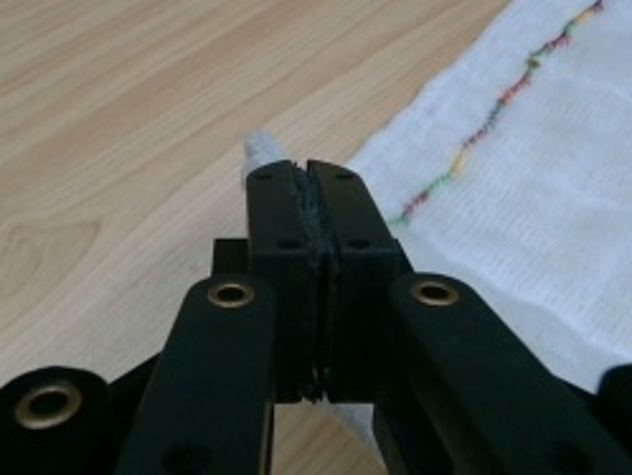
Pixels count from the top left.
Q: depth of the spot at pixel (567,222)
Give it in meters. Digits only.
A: 0.189
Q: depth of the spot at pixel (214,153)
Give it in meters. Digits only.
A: 0.190
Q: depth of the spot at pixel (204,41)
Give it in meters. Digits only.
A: 0.217
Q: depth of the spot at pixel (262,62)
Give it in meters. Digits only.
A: 0.214
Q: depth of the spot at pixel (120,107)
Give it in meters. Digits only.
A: 0.197
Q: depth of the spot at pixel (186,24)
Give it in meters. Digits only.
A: 0.221
